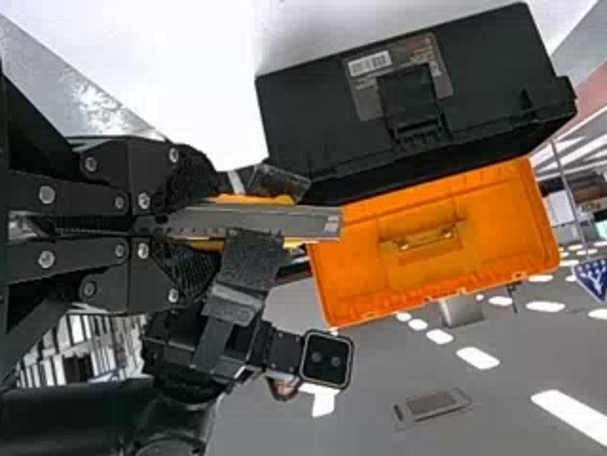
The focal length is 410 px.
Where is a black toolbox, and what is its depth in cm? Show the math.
Position in the image: (435, 103)
Opposite edges: (271, 149), (552, 70)
Span in the image = √((552 − 271)² + (149 − 70)²) = 292 px
True span ≈ 32.4 cm
Depth = focal length × true span ÷ span in the image = 410 × 32.4 ÷ 292 = 45.5 cm
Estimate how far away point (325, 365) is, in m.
0.365
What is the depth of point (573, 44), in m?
2.491
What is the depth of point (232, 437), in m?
4.835
